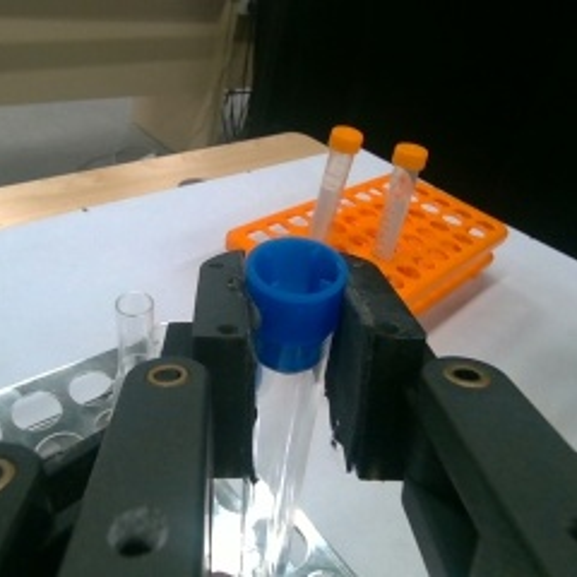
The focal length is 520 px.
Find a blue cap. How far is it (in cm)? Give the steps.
Pixel: (296, 270)
Opposite edges: (296, 239), (296, 371)
Size in pixels = 371 − 239 = 132 px
Actual size ≈ 2.6 cm
Depth = focal length × actual size / size in pixels = 520 × 2.6 / 132 = 10.2 cm
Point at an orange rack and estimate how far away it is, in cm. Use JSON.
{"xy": [453, 234], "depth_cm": 43.3}
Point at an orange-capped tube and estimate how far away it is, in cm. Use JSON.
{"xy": [344, 138], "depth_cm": 34.2}
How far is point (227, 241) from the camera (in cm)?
37.6
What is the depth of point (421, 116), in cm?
124.6
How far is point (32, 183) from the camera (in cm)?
52.6
